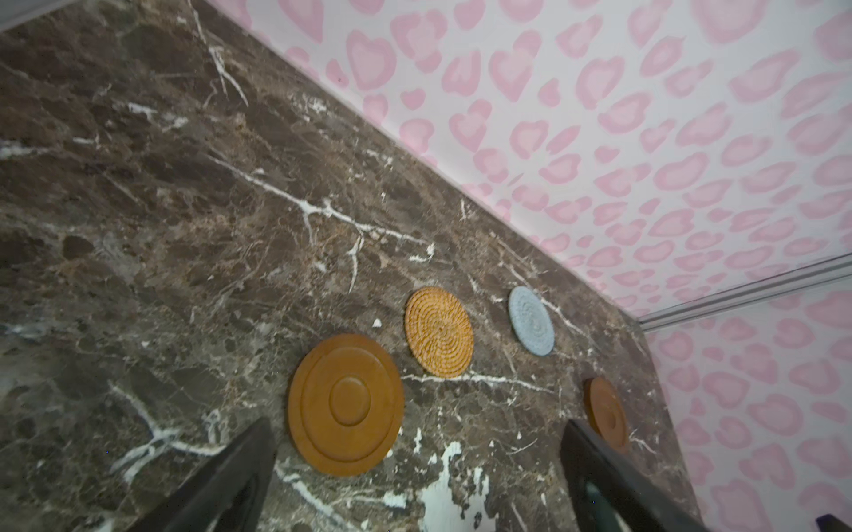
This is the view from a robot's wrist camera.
The real-world width of the brown wooden coaster near (344, 405) is close to 4.2 in.
In this image, the depth of the grey-blue coaster near (528, 313) is roughly 19.2 in.
Relative to the camera, the brown wooden coaster near (344, 405) sits at a depth of 10.5 in.
